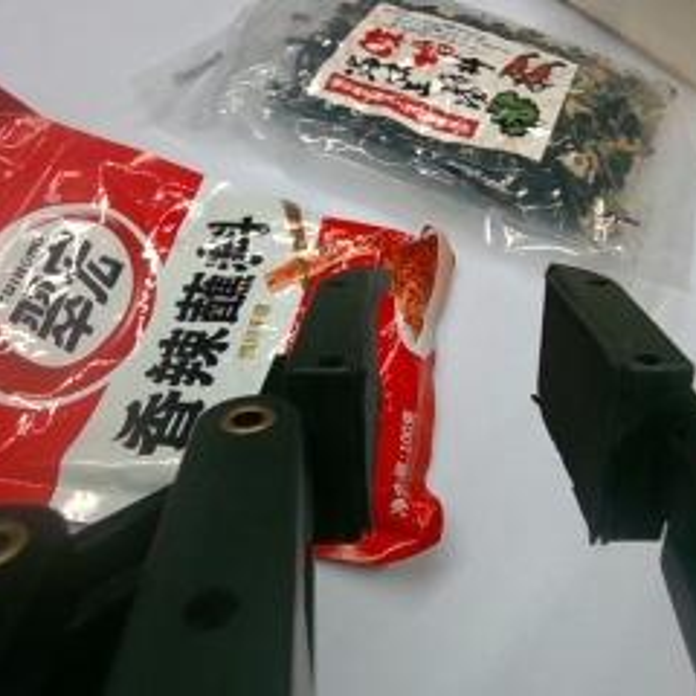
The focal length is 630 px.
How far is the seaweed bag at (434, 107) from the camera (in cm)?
34.2
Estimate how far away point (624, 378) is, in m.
0.079
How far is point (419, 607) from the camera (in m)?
0.196
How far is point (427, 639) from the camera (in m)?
0.192
